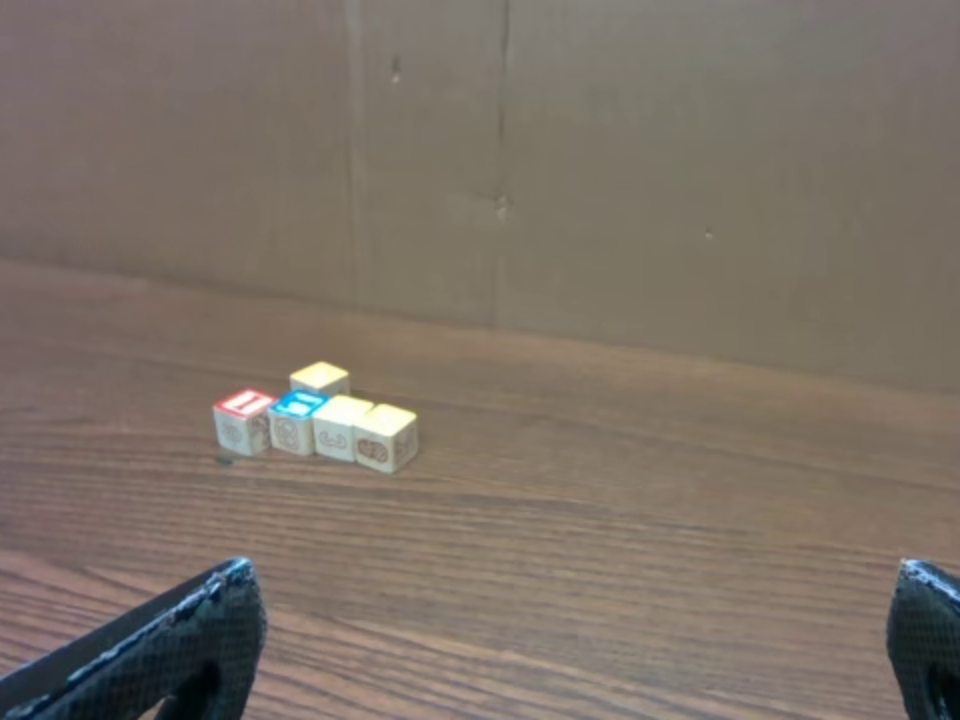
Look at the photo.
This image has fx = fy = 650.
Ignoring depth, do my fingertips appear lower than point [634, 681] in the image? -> No.
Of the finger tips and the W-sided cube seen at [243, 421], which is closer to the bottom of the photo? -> The finger tips.
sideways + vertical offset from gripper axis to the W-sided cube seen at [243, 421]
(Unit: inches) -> Left 8.4 in; down 5.5 in.
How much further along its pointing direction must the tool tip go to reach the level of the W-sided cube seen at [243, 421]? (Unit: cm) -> 28.7 cm.
